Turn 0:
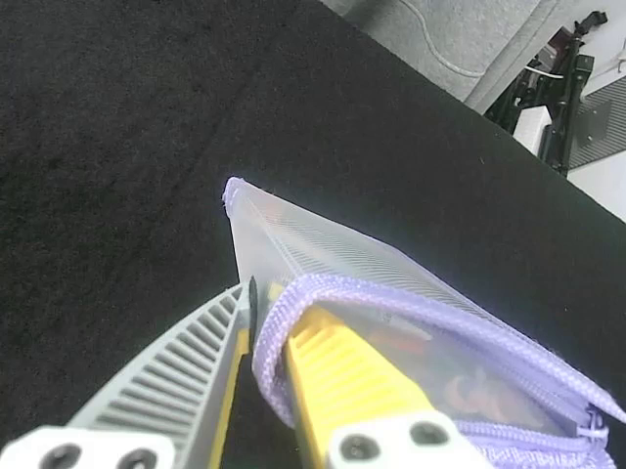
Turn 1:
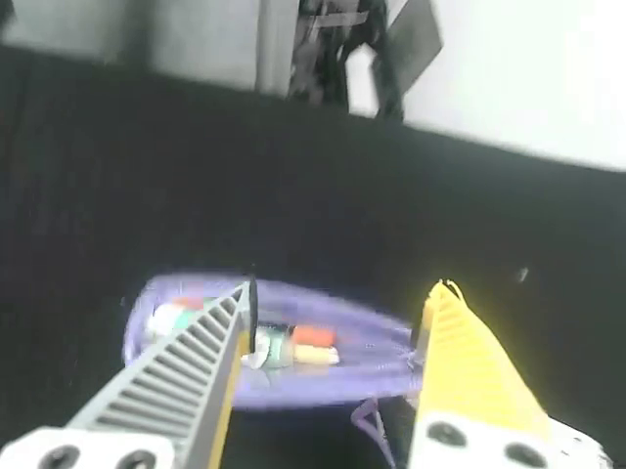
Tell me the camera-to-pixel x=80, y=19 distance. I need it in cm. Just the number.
55.6
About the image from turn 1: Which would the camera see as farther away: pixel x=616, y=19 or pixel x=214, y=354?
pixel x=616, y=19
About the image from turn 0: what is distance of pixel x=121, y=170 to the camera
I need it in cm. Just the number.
28.5
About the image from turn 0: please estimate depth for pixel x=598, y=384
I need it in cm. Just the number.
36.6
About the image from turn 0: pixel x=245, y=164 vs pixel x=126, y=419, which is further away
pixel x=245, y=164
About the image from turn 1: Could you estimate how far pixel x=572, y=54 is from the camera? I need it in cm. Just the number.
72.2
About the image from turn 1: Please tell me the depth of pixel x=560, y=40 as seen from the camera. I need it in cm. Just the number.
73.6
